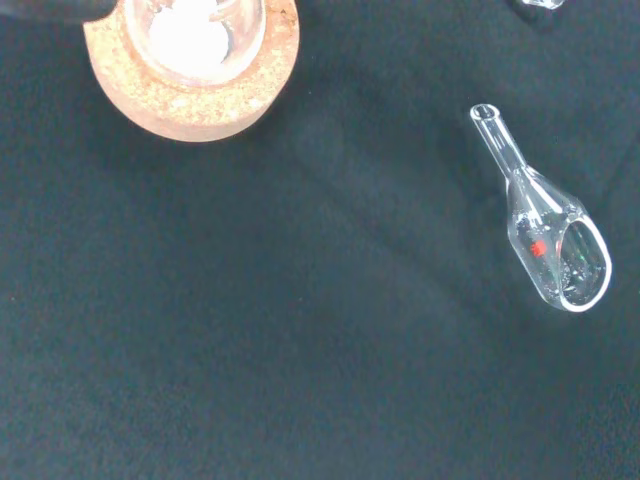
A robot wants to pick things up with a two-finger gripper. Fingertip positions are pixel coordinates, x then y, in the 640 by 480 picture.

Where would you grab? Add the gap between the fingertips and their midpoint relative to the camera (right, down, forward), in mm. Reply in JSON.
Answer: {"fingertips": [[493, 226], [565, 186]], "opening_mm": 45, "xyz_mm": [98, -16, 290]}

